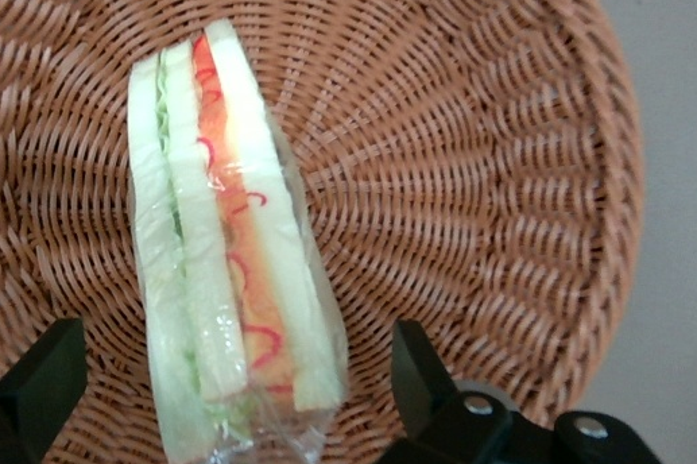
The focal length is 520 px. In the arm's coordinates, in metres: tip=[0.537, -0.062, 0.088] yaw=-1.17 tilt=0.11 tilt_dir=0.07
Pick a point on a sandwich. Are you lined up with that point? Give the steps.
Sandwich: at (231, 263)
Spot straight below the gripper: (242, 329)
Gap right in the image: about -0.002 m
Gap up in the image: about 0.026 m
Image right, in the arm's axes = (cos(yaw), sin(yaw)) = (cos(-1.17), sin(-1.17)) = (0.390, -0.921)
Image up, in the arm's axes = (-sin(yaw), cos(yaw)) = (0.921, 0.390)
Move = gap right * image right + gap up * image up = -0.002 * (0.390, -0.921) + 0.026 * (0.921, 0.390) = (0.023, 0.012) m
Target = tip + move = (0.537, -0.062) + (0.023, 0.012) = (0.560, -0.050) m
Length of the move = sqrt(0.023^2 + 0.012^2) = 0.026 m
Lined up (within 0.02 m)? 0.026 >= 0.02, so no
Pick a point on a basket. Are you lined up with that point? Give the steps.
Basket: at (494, 101)
Spot straight below the gripper: (242, 329)
Gap right in the image: about 0.111 m
Gap up in the image: about 0.074 m
Image right, in the arm's axes = (cos(yaw), sin(yaw)) = (cos(-1.17), sin(-1.17)) = (0.390, -0.921)
Image up, in the arm's axes = (-sin(yaw), cos(yaw)) = (0.921, 0.390)
Move = gap right * image right + gap up * image up = 0.111 * (0.390, -0.921) + 0.074 * (0.921, 0.390) = (0.111, -0.073) m
Target = tip + move = (0.537, -0.062) + (0.111, -0.073) = (0.648, -0.135) m
Length of the move = sqrt(0.111^2 + (-0.073)^2) = 0.133 m
Lined up (within 0.02 m)? 0.133 >= 0.02, so no
